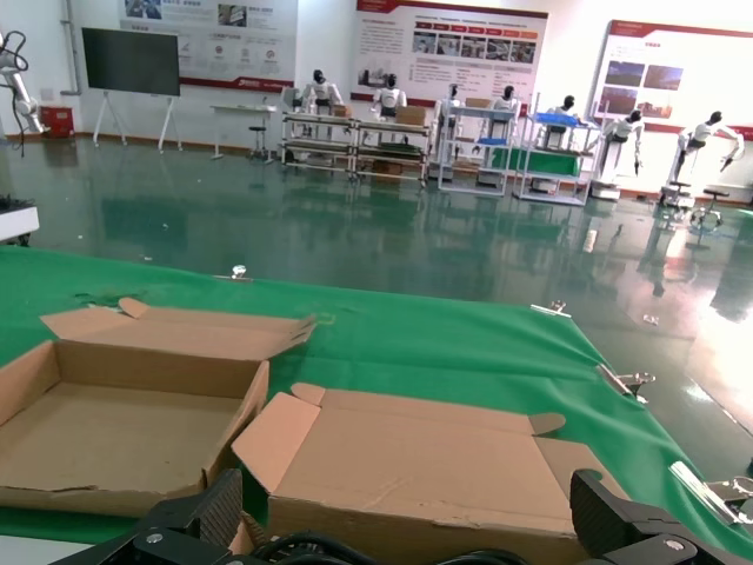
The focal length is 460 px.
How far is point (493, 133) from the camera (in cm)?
648.6
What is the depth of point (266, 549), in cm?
29.7
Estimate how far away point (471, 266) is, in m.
3.803
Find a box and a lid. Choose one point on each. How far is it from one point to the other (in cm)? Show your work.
Box: pixel (124, 412), depth ≈ 47.8 cm
Lid: pixel (186, 332), depth ≈ 63.3 cm
Difference across the image ≈ 6.8 cm
Depth difference = 63.3 − 47.8 = 15.5 cm
Total distance = √(difference across the image² + depth difference²) = √(6.8² + 15.5²) = 16.9 cm
